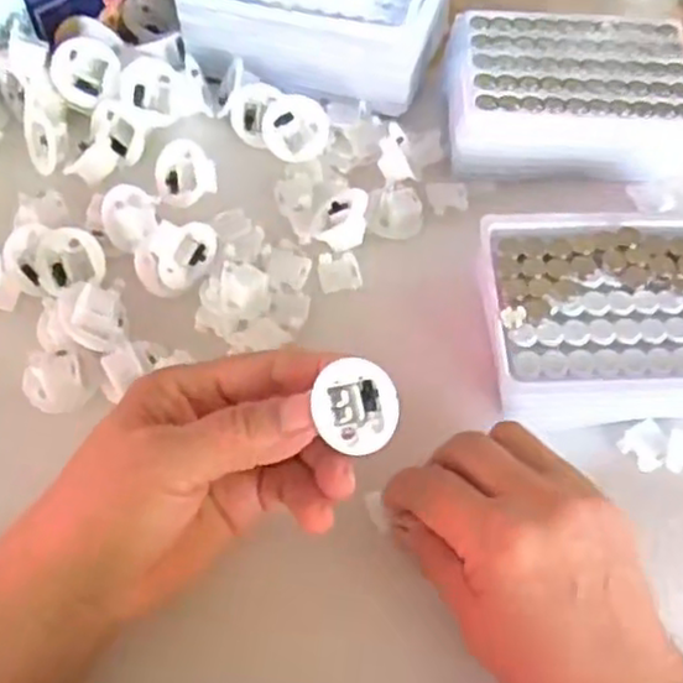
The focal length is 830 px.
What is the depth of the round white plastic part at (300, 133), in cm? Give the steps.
Opposite edges: (261, 129), (330, 129)
Actual size ≈ 3.6 cm
Apparent size = 330 - 261 = 69 px
Depth = focal length × actual size / apparent size = 830 × 3.6 / 69 = 43.3 cm
